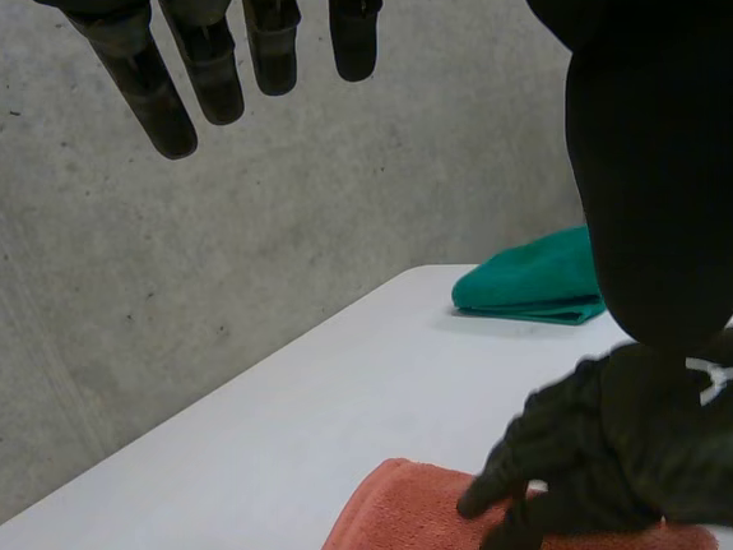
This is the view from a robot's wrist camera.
The distance between the lens and the spot at pixel <196, 471> is 54.4 cm.
The z-distance from the camera to the spot at pixel <391, 101> is 101.2 cm.
From the camera's viewpoint, the farther of the spot at pixel <451, 51> and the spot at pixel <189, 456> is the spot at pixel <451, 51>.
The spot at pixel <479, 8> is at a depth of 123.0 cm.
The depth of the spot at pixel <247, 346> is 78.5 cm.
The photo places the spot at pixel <126, 180> at a depth of 65.8 cm.
Between the spot at pixel <451, 51> and the spot at pixel <391, 101>, the distance is 26.3 cm.
